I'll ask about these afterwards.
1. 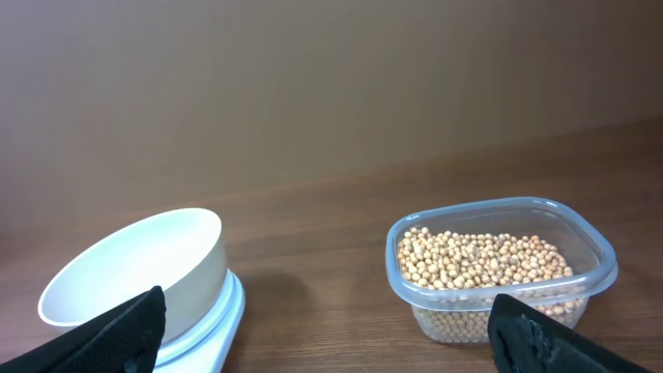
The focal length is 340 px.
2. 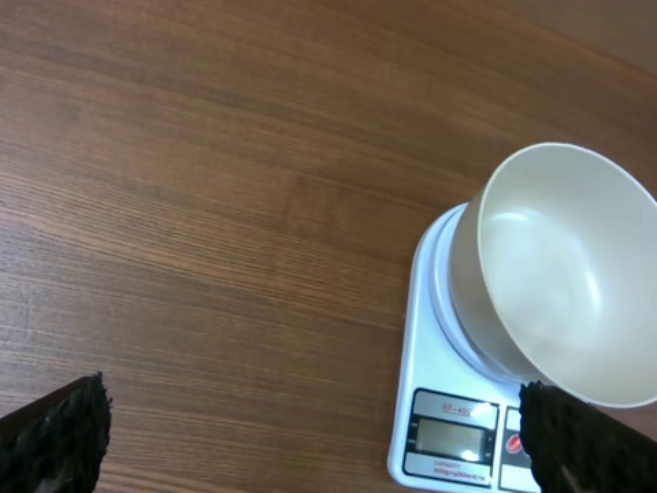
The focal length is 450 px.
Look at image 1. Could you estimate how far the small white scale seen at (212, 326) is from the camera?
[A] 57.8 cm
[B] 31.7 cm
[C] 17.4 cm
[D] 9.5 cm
[B] 31.7 cm
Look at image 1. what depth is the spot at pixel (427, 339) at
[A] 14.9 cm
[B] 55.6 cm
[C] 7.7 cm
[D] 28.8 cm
[D] 28.8 cm
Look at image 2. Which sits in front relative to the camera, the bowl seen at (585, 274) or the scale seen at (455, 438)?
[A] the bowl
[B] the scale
[B] the scale
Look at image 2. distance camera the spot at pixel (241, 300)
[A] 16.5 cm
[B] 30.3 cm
[B] 30.3 cm
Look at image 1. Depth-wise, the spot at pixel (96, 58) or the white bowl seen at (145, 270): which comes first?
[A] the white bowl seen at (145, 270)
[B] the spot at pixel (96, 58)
[A] the white bowl seen at (145, 270)
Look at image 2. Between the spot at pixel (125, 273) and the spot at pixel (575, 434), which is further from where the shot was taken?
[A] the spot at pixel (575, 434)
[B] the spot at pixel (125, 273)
[B] the spot at pixel (125, 273)
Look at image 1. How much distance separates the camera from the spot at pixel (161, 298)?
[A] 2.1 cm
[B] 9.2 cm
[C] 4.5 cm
[B] 9.2 cm
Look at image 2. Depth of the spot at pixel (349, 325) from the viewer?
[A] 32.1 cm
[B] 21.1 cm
[A] 32.1 cm
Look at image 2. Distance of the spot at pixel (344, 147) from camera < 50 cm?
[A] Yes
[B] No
[A] Yes
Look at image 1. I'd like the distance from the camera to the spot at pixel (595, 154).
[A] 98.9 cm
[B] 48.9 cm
[B] 48.9 cm
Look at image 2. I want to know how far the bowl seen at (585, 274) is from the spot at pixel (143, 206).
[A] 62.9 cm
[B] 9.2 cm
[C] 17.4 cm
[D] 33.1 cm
[D] 33.1 cm
